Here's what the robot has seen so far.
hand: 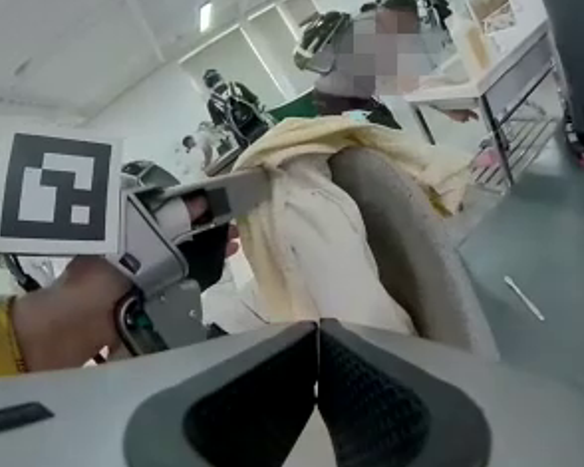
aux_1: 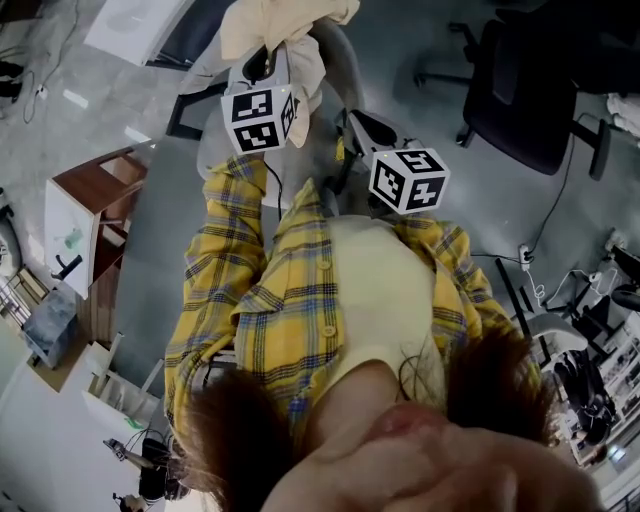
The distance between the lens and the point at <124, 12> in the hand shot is 9 ft.
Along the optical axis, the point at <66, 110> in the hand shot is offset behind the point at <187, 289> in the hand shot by 13 ft.
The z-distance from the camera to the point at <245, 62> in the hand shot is 17 ft.
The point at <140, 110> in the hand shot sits 16 ft from the camera.
